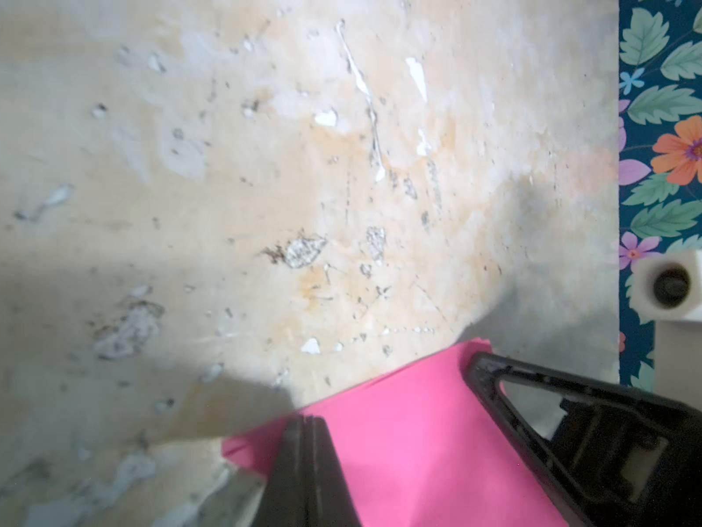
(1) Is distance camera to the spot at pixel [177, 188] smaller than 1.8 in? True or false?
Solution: False
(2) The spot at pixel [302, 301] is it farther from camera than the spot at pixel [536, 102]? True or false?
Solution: False
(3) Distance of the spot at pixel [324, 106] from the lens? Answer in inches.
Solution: 4.2 in
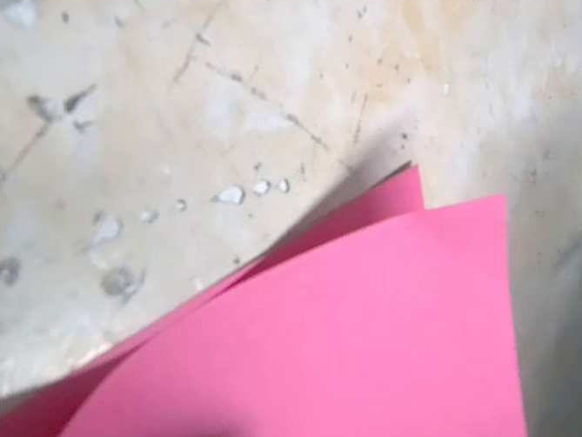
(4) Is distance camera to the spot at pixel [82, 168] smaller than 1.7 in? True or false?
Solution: False
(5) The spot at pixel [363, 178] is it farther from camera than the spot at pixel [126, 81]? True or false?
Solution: True
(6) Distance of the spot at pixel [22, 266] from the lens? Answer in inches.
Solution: 2.9 in
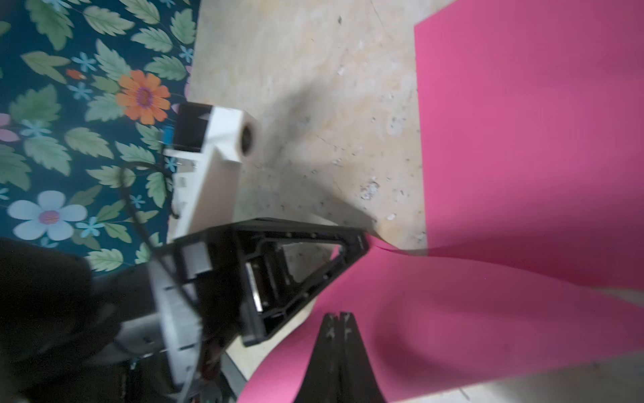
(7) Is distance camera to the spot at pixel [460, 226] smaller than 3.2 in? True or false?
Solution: False
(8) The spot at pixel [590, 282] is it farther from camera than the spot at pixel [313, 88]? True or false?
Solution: False
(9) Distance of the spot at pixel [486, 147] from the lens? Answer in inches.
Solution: 4.5 in
